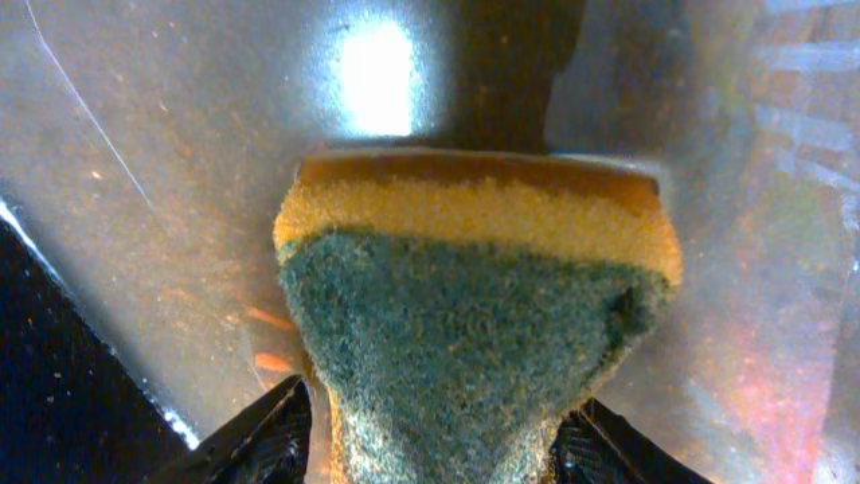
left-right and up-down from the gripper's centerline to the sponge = right: 0.3 in, up: 1.4 in
